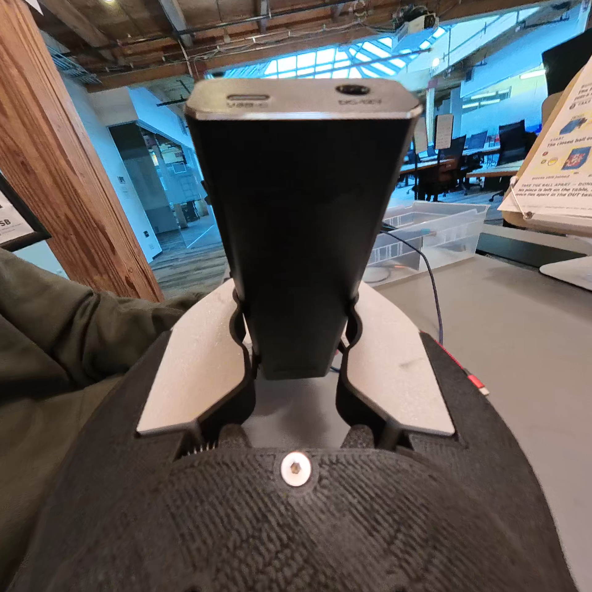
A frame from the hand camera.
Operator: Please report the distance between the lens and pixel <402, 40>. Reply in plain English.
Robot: That's 4116 mm.
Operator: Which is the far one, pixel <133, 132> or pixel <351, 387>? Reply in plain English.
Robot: Pixel <133, 132> is farther.
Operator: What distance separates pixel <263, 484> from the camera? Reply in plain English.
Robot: Approximately 48 mm.
